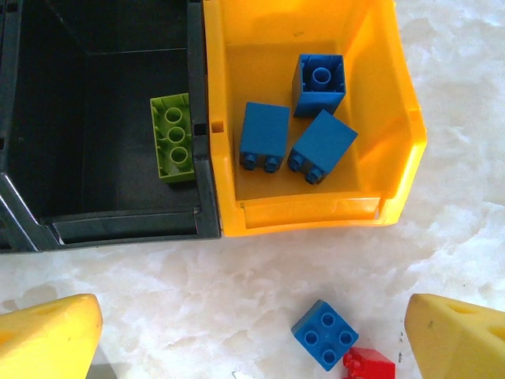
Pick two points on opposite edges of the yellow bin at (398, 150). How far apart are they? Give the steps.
Physical size ≈ 12.2 cm
Edge pixels: (209, 118), (420, 108)
Apparent size = √((420 - 209)² + (118 - 108)²) = 211 px
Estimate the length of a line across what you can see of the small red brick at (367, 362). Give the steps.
Physical size ≈ 3.2 cm
Edge pixels: (343, 362), (394, 362)
Apparent size = 394 - 343 = 51 px
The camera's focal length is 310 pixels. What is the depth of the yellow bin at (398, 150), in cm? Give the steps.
Distance from the camera = focal length · physical size / apparent size = 310 · 12.2 / 211 = 17.9 cm
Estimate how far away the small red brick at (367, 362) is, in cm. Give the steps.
Distance from the camera = focal length · physical size / apparent size = 310 · 3.2 / 51 = 19.5 cm
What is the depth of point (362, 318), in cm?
22.7
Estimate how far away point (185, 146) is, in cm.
23.2
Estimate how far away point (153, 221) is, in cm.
20.0
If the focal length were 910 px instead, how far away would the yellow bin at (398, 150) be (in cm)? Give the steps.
Distance from the camera = focal length · physical size / apparent size = 910 · 12.2 / 211 = 52.6 cm
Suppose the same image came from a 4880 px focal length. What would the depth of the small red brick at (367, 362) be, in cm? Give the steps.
Distance from the camera = focal length · physical size / apparent size = 4880 · 3.2 / 51 = 306.2 cm
